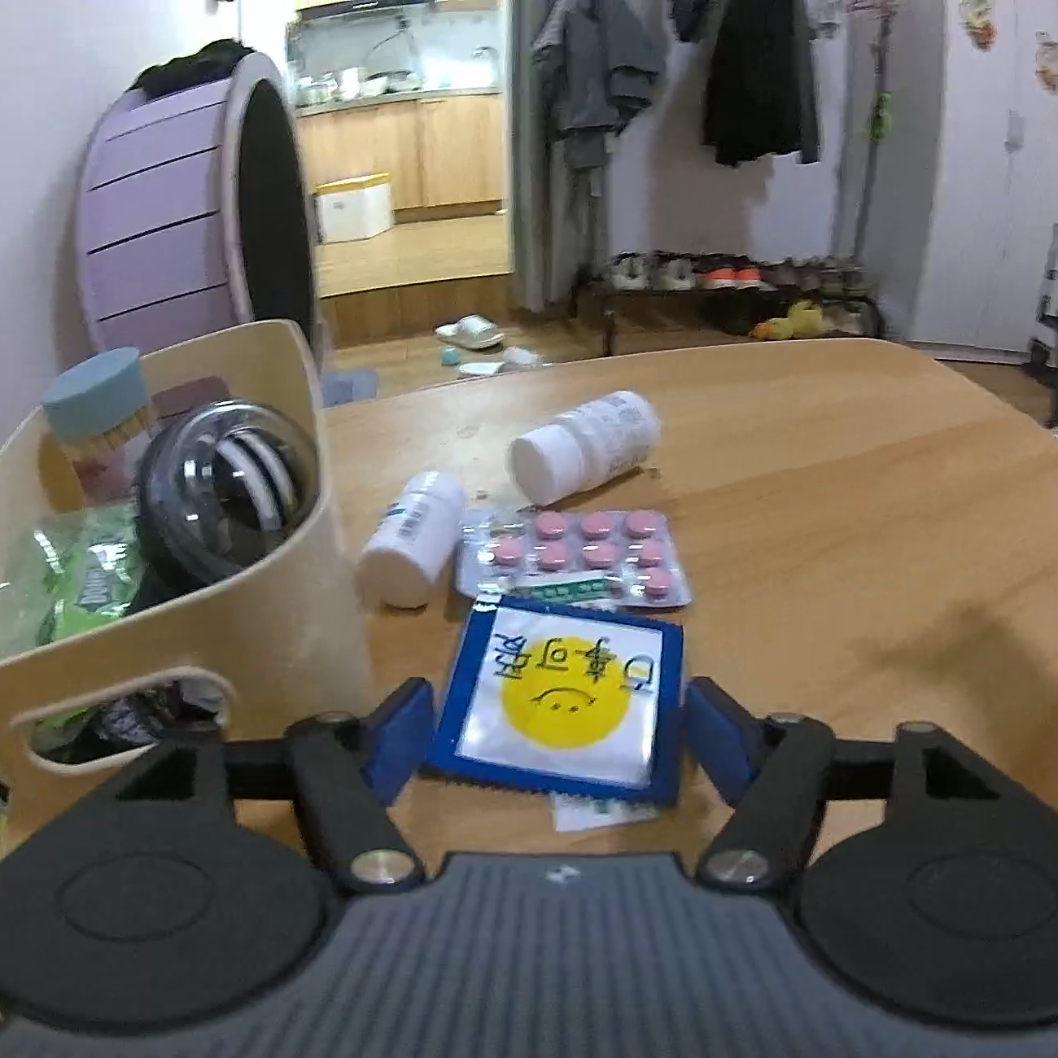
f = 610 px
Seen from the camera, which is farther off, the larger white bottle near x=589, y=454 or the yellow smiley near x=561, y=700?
The larger white bottle, by depth.
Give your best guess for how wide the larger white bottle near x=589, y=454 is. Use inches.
1.3 inches, roughly.
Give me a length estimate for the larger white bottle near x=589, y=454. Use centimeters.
About 6.5 centimeters, I think.
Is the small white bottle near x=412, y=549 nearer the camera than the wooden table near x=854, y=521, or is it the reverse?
The small white bottle is nearer.
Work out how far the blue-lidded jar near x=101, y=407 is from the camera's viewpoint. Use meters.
0.180 meters from the camera.
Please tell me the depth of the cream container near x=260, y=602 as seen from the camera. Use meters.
Roughly 0.109 meters from the viewpoint.
